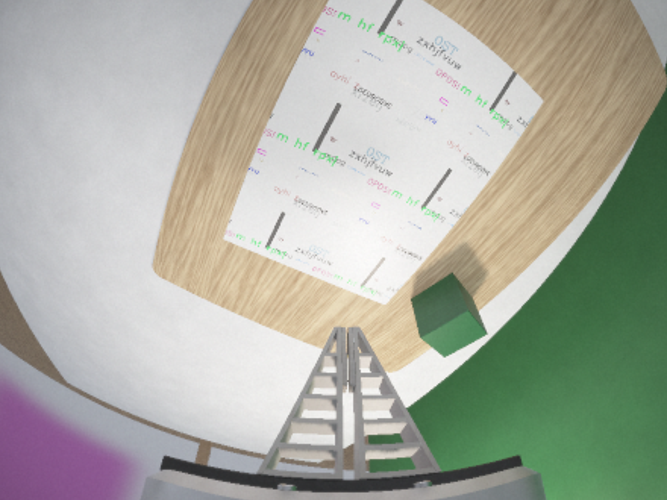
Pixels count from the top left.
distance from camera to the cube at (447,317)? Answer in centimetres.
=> 29.2cm
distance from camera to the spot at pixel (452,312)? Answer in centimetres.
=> 29.1cm
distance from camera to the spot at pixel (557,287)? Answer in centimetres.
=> 50.3cm
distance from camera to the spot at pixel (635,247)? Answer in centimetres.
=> 32.8cm
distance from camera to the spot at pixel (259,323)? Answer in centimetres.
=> 38.6cm
